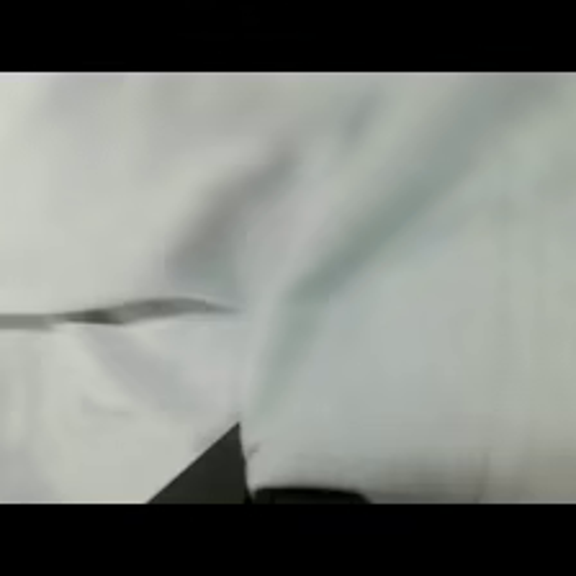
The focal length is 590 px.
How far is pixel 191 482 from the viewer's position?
0.142 meters
